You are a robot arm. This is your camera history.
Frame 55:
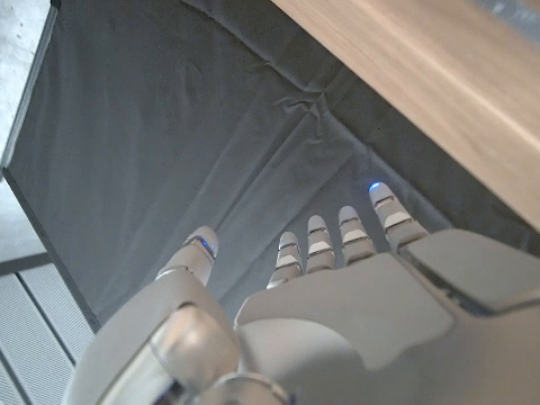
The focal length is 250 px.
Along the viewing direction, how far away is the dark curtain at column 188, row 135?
About 55.2 centimeters.
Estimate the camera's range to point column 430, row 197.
About 40.4 centimeters.
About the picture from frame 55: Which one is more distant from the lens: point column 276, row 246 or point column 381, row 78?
Point column 276, row 246.
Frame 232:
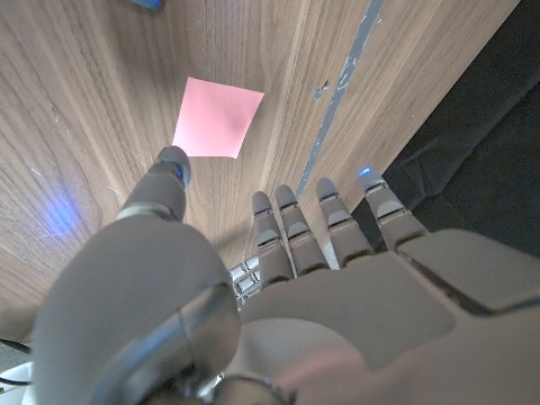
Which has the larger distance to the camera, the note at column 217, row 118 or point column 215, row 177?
Point column 215, row 177.
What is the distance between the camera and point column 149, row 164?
About 23.6 centimeters.
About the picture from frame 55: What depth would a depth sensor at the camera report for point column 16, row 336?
About 111.0 centimeters.
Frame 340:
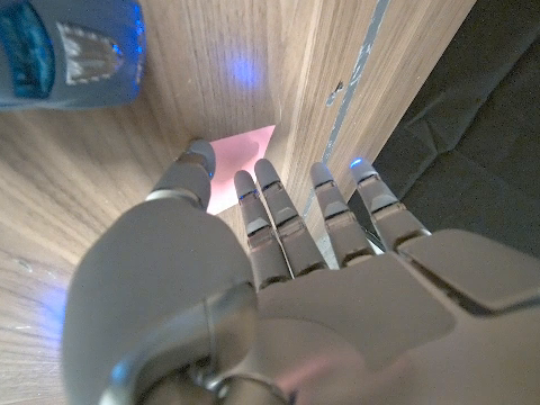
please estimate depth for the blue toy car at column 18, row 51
About 5.7 centimeters.
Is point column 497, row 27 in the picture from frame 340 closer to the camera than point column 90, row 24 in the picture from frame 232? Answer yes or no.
No.
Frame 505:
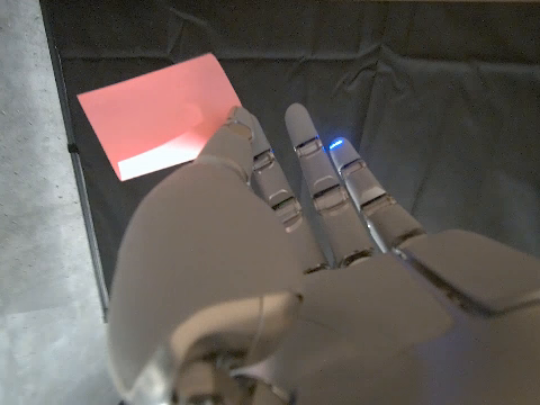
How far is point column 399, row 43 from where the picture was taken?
About 39.0 centimeters.
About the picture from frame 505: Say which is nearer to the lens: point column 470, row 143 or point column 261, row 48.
Point column 470, row 143.
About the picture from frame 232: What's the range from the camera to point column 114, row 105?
About 18.1 centimeters.
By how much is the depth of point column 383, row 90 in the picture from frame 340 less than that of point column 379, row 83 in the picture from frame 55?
7.8 centimeters.
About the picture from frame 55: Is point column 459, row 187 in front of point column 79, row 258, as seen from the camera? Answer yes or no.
Yes.
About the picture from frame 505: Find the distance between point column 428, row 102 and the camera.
About 39.9 centimeters.
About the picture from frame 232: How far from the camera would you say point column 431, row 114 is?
About 47.6 centimeters.
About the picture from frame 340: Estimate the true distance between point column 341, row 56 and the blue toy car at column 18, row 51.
About 19.2 centimeters.
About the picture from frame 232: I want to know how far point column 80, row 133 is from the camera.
About 18.3 centimeters.
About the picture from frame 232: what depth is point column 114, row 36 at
About 15.2 centimeters.
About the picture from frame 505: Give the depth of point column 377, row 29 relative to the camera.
About 39.5 centimeters.
